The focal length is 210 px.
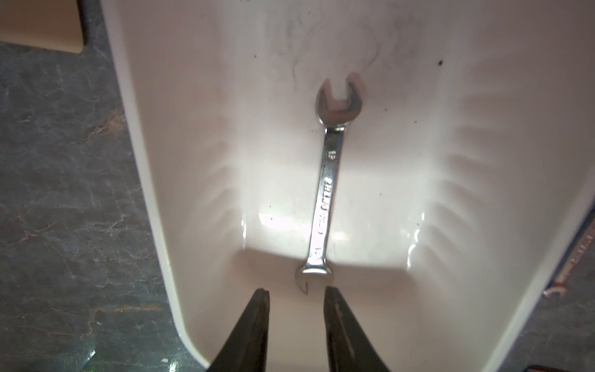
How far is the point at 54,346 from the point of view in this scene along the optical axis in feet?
0.815

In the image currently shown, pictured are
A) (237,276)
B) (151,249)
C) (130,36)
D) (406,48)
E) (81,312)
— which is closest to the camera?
(130,36)

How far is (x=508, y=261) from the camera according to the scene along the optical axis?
0.310ft

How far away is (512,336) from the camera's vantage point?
0.094 meters

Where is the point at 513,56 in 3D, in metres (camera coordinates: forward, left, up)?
(0.096, -0.102, 0.055)

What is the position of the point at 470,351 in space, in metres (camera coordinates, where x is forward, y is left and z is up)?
(0.108, -0.091, -0.081)

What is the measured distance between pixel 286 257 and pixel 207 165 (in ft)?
0.303

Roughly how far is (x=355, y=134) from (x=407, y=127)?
3.1 cm

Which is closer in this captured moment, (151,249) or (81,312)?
(151,249)

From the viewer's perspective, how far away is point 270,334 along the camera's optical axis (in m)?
0.148

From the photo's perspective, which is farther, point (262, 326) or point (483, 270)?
point (483, 270)

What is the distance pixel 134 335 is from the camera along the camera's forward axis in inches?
8.93

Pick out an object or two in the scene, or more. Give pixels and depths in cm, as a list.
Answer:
- silver wrench (326, 192): 14.8 cm

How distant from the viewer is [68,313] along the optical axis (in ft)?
0.742

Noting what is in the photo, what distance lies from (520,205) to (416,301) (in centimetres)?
9.0

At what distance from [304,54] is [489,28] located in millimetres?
96

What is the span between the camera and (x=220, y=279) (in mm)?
144

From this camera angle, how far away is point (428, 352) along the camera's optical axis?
12.7cm
